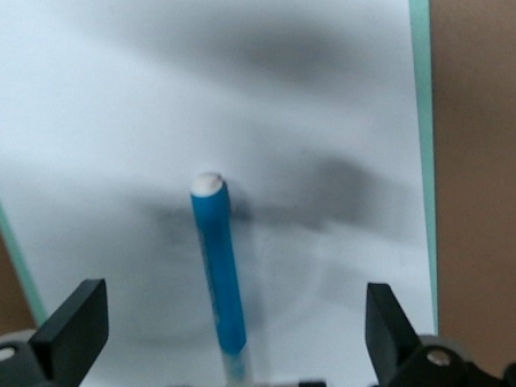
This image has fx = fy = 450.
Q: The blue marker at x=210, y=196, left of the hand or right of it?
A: Left.
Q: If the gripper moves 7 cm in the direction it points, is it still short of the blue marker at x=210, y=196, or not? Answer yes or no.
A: No.
